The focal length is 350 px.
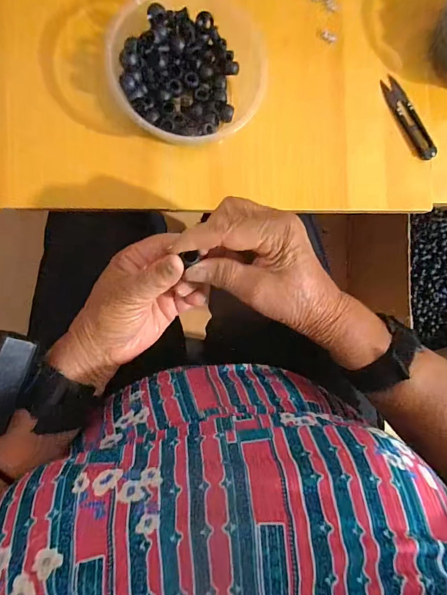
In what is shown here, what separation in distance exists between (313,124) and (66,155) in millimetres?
264

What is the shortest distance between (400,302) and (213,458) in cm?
59.7

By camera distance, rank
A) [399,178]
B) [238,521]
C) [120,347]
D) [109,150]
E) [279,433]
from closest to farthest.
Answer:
1. [238,521]
2. [279,433]
3. [120,347]
4. [109,150]
5. [399,178]

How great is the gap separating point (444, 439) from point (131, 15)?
1.422 ft

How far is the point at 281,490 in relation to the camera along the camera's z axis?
0.200 m

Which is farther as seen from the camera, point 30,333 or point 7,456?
point 30,333

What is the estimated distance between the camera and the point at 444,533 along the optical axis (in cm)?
19.2

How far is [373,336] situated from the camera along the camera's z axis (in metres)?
0.274

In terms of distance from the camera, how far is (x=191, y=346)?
0.461m

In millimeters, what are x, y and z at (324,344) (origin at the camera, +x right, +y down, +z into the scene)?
(78, 36, 277)

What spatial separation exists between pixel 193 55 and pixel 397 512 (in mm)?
402

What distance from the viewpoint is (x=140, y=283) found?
27.0cm

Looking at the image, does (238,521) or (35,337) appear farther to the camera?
(35,337)

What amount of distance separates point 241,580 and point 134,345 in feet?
0.601

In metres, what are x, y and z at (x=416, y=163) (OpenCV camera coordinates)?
(0.218, -0.153, 0.394)

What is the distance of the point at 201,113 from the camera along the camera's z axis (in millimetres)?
346

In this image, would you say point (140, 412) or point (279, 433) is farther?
point (140, 412)

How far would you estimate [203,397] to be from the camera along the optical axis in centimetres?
30.4

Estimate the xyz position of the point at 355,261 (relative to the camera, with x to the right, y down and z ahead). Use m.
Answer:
(0.276, -0.078, 0.742)

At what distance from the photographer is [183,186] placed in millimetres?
364

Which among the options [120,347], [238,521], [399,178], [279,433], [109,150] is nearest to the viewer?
[238,521]

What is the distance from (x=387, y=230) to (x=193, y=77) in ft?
1.651

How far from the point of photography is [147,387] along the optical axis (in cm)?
32.8
